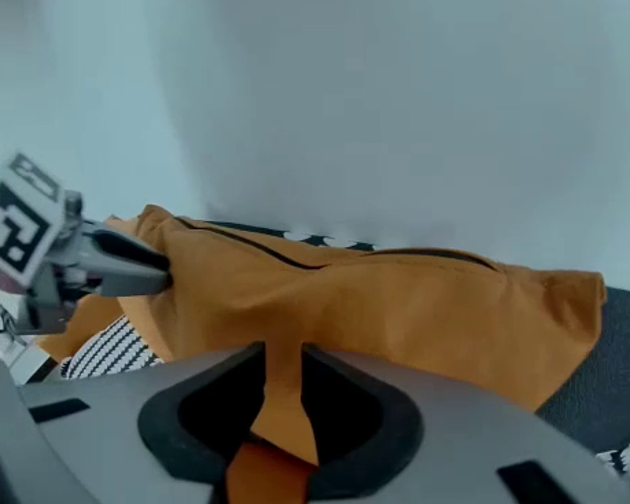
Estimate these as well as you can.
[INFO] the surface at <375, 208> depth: 24 centimetres
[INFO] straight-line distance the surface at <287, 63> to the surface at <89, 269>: 27 centimetres
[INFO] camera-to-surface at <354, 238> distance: 27 centimetres
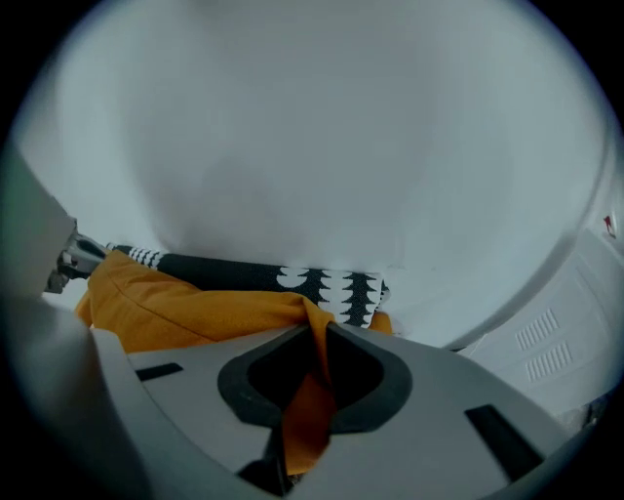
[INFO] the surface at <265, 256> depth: 23 centimetres
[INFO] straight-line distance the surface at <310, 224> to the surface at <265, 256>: 10 centimetres
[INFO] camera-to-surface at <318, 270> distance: 22 centimetres
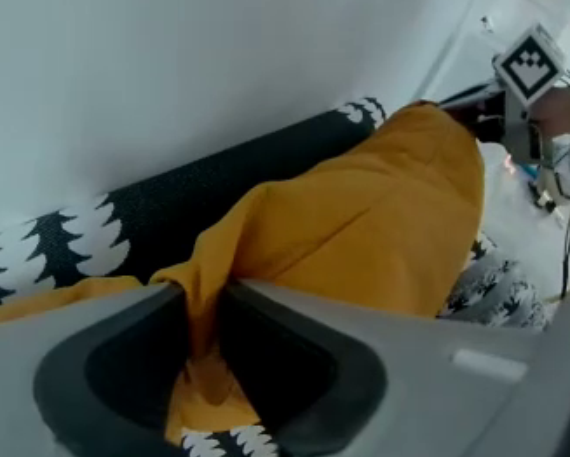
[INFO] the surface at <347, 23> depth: 25 centimetres
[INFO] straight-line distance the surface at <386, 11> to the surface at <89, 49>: 38 centimetres
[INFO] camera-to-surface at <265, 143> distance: 30 centimetres
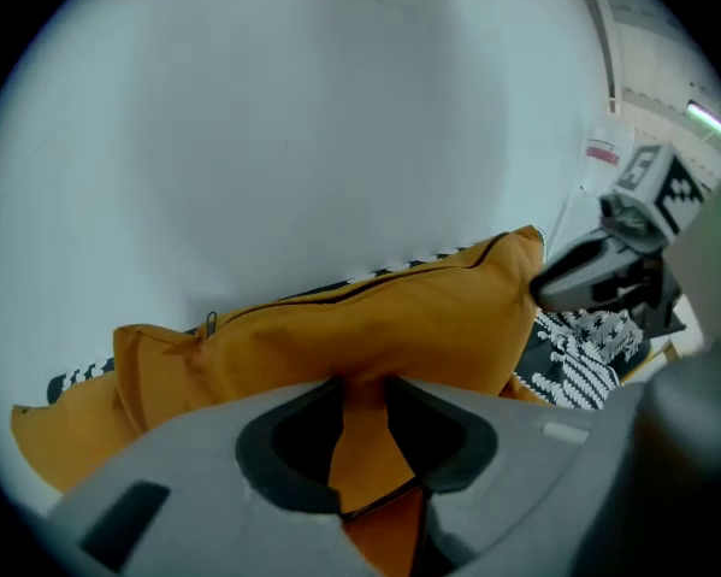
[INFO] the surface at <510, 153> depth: 27 centimetres
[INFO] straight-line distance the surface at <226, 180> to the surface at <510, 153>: 51 centimetres
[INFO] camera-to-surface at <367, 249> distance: 26 centimetres
